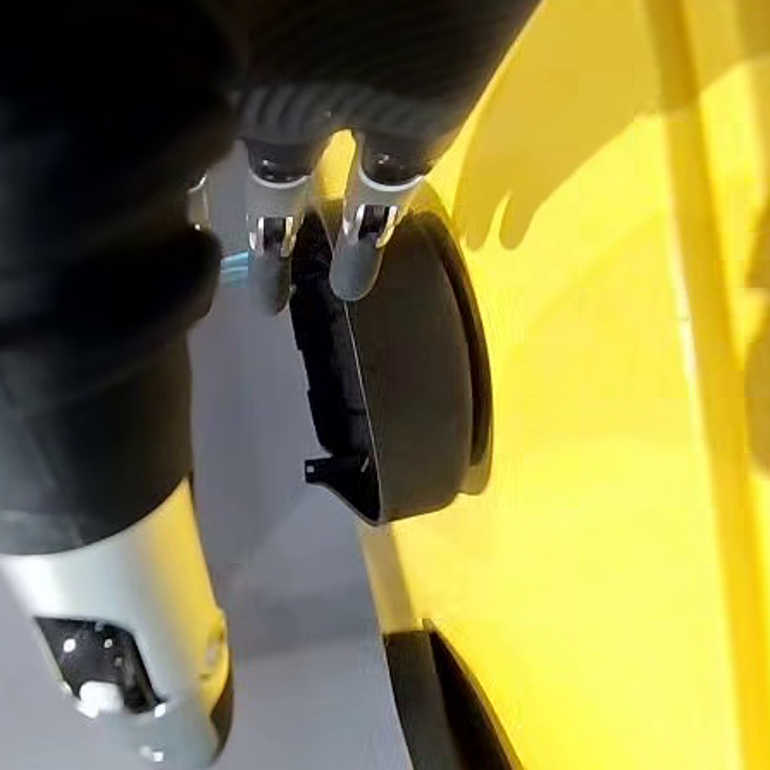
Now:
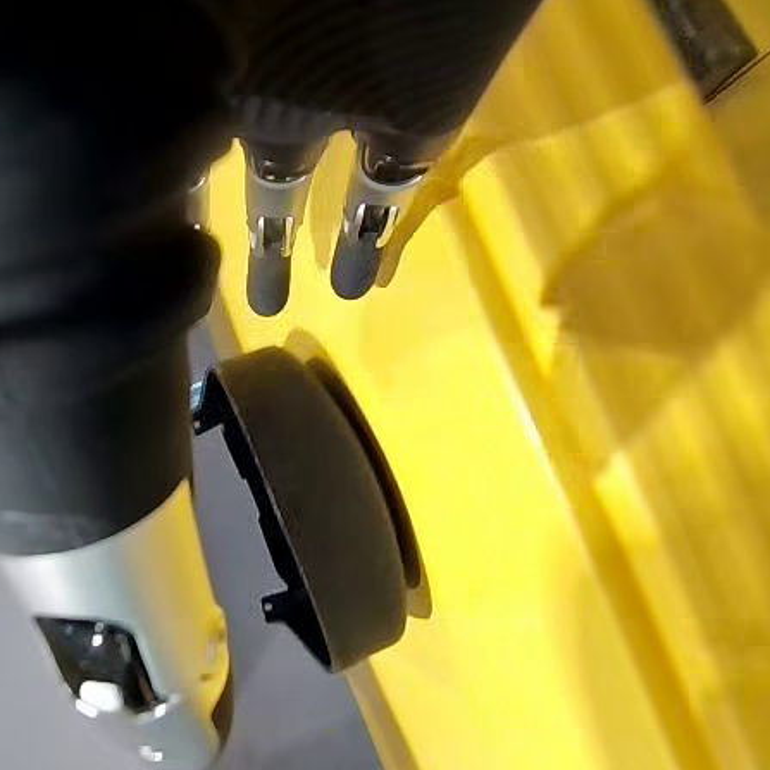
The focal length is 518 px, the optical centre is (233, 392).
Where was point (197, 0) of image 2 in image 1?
on the gripper
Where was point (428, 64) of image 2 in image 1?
on the gripper
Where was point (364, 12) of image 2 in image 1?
on the gripper
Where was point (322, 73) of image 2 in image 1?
on the gripper
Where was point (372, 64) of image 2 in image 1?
on the gripper
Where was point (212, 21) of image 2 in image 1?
on the gripper
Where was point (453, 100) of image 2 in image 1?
on the gripper
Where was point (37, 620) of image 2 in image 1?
on the gripper
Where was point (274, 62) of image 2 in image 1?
on the gripper
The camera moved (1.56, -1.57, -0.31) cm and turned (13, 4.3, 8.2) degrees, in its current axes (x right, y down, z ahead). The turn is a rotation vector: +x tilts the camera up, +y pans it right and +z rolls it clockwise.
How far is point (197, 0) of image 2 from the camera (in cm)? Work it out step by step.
Same point in image 1: it moves with the camera, so can't triangulate
Depth by eye ~ 4.5 cm
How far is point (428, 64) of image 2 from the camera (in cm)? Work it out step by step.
Same point in image 1: it moves with the camera, so can't triangulate
Depth by eye ~ 7.7 cm
